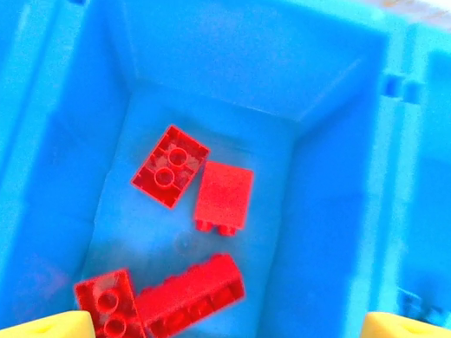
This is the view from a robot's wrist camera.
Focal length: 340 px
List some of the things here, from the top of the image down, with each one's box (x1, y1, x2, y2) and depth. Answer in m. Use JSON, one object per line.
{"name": "red toy brick", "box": [131, 126, 209, 209], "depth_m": 0.218}
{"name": "red toy brick", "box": [194, 161, 253, 236], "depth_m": 0.213}

